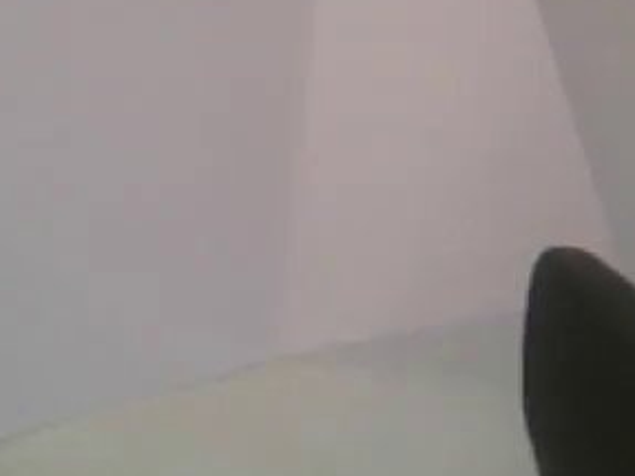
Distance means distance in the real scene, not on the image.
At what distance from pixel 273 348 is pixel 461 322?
4.4 cm

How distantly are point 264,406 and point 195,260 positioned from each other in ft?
0.120

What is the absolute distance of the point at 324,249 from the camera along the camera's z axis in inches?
10.12

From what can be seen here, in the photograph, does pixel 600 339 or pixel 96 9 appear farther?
pixel 96 9

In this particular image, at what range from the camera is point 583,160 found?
0.859 ft

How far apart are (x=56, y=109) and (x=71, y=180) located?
17 mm

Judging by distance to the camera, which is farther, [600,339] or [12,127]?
[12,127]

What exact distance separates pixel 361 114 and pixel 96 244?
0.227ft

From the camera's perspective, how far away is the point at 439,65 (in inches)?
10.17

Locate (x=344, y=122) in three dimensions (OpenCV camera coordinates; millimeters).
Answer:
(6, -27, 257)

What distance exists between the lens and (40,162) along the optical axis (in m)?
0.251

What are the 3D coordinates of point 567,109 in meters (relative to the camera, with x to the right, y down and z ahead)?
(0.059, -0.030, 0.261)

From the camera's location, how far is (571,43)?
0.261m

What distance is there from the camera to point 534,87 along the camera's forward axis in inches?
10.25

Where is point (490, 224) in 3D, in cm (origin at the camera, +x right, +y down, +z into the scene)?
(4.0, -0.3, 26.0)

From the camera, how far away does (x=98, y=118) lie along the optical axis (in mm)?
251

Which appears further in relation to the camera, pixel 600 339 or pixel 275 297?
pixel 275 297

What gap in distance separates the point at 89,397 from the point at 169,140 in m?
0.061

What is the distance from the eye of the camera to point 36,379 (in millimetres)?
252

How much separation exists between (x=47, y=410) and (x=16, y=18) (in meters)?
0.091

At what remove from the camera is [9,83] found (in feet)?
0.818
